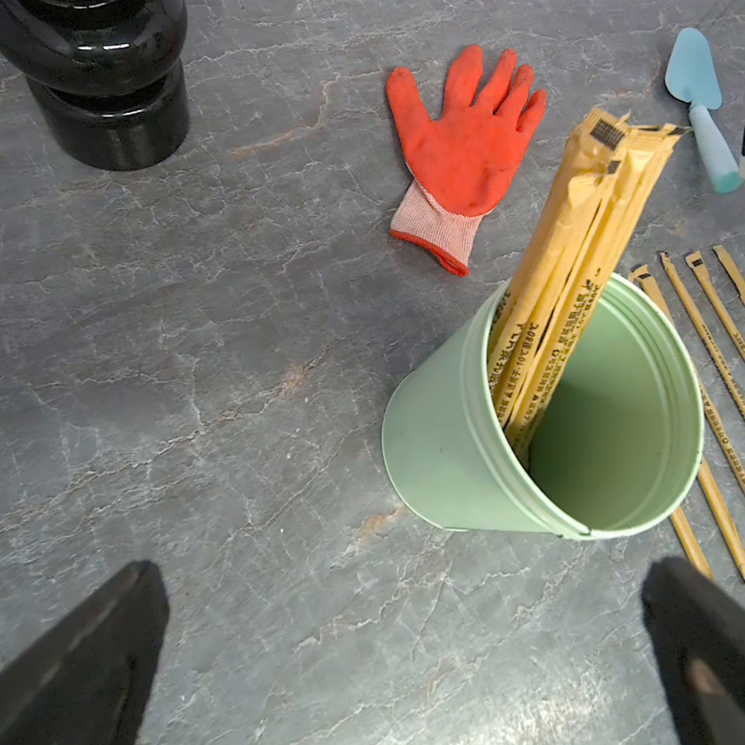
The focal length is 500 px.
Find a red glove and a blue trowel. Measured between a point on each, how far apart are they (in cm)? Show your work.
Red glove: pixel (465, 150), depth ≈ 42.1 cm
Blue trowel: pixel (693, 84), depth ≈ 54.2 cm
Gap in the image plane ≈ 28.2 cm
Depth gap = 54.2 − 42.1 = 12.1 cm
Total distance = √(gap in the image plane² + depth gap²) = √(28.2² + 12.1²) = 30.7 cm
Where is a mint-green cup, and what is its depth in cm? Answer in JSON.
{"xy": [623, 425], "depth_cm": 25.0}
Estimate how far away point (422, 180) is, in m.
0.40
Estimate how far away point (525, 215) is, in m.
0.43
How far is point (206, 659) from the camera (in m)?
0.26
